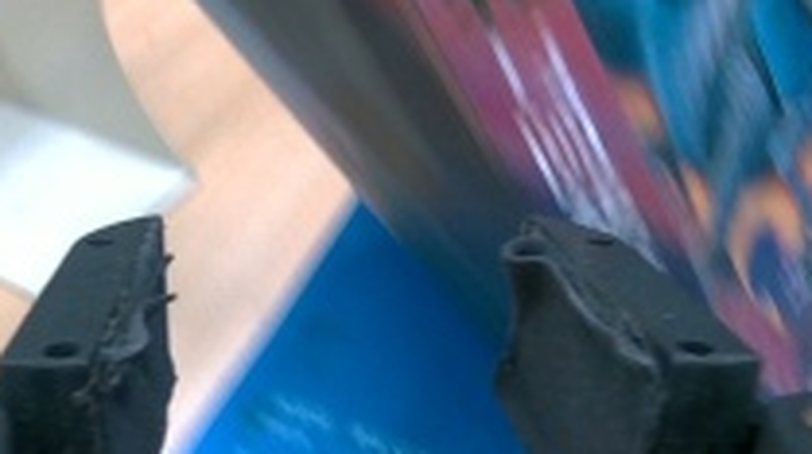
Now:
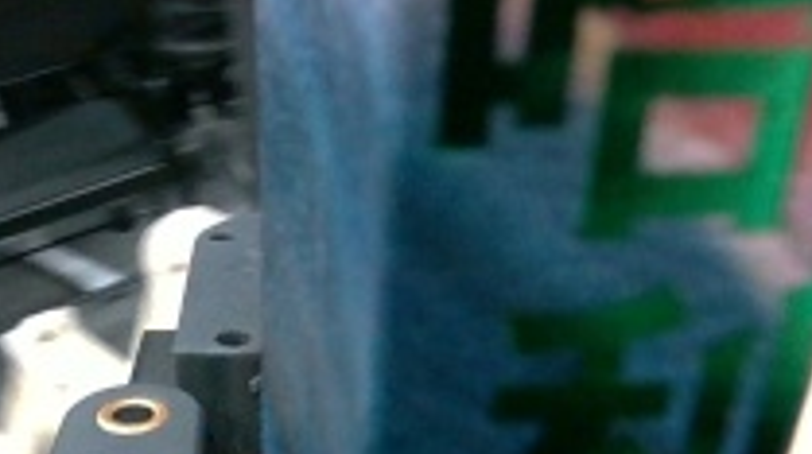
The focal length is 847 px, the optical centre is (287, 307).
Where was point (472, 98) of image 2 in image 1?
moved
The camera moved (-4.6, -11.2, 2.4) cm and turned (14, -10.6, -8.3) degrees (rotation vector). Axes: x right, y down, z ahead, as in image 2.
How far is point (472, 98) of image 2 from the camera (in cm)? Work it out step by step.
Match in image 1: it moved, so can't triangulate
Depth by eye ≈ 3.9 cm
